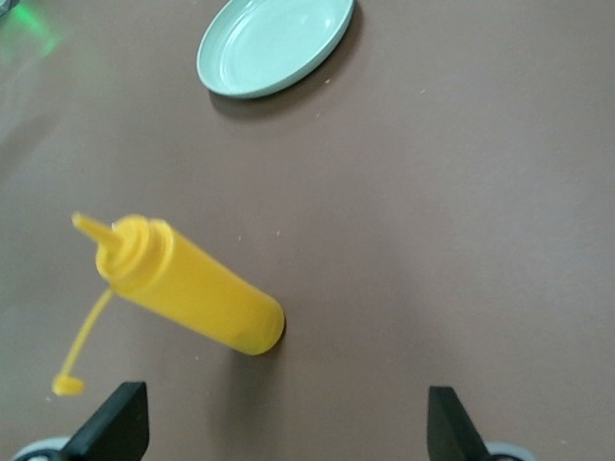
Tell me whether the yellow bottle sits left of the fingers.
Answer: yes
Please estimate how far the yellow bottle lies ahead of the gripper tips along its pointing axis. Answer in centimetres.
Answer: 10.0 cm forward.
